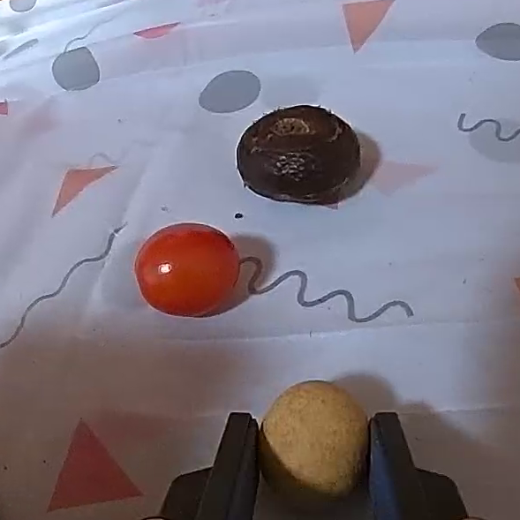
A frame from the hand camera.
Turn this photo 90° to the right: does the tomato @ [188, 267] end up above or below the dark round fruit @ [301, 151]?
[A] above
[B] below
A
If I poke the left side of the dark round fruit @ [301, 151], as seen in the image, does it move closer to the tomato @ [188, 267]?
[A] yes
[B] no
B
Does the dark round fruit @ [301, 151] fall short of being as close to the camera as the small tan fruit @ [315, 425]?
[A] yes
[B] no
A
